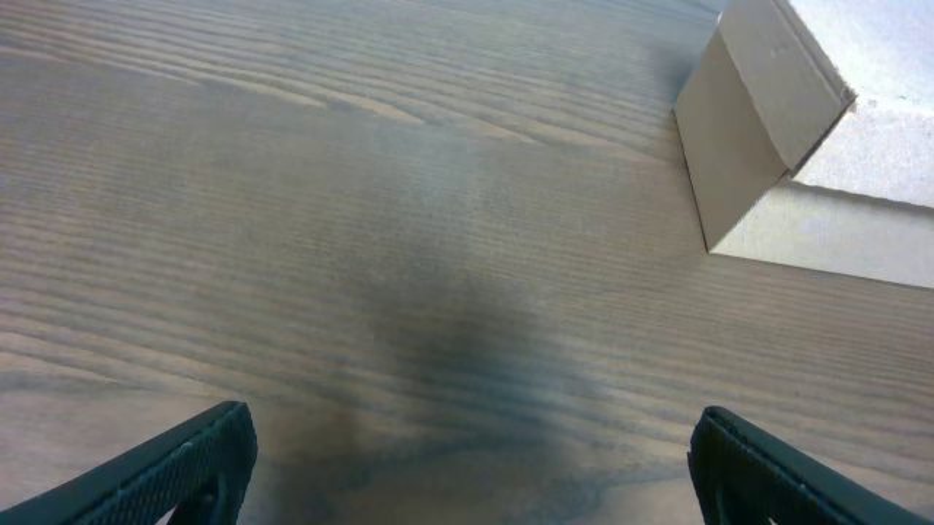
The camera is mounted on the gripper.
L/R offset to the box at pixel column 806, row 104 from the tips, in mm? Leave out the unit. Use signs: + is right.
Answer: 143
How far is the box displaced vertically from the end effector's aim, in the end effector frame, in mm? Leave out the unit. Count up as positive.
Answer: 45
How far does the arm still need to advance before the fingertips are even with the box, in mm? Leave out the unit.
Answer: 139
